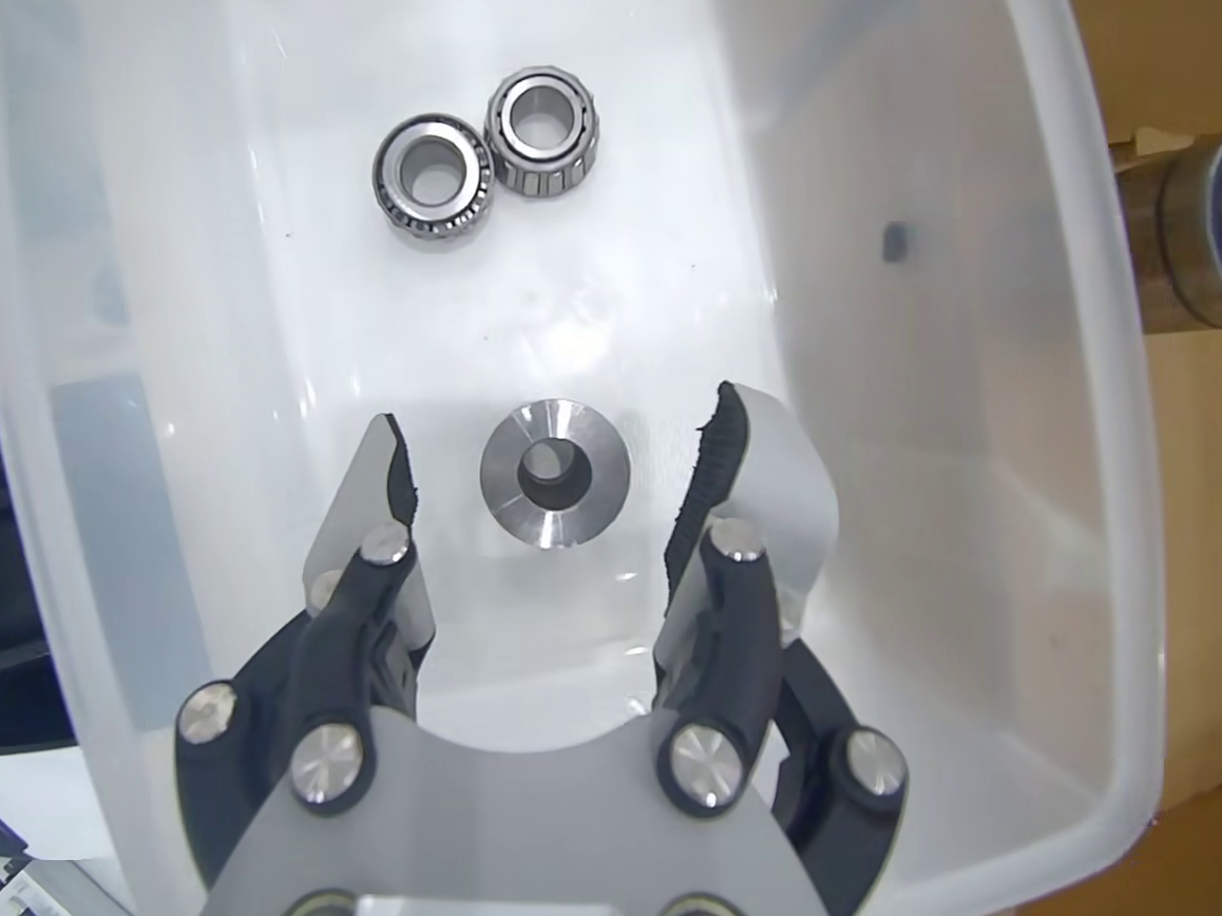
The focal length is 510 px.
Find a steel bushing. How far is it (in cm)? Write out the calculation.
Pixel: (539, 114)
Opposite edges: (541, 67), (541, 196)
Size in the image = 196 − 67 = 129 px
Actual size ≈ 3.8 cm
Depth = focal length × actual size / size in the image = 510 × 3.8 / 129 = 15.0 cm
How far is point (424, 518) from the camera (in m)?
0.175
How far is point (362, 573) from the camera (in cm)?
8.3
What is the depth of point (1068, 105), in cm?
7.7
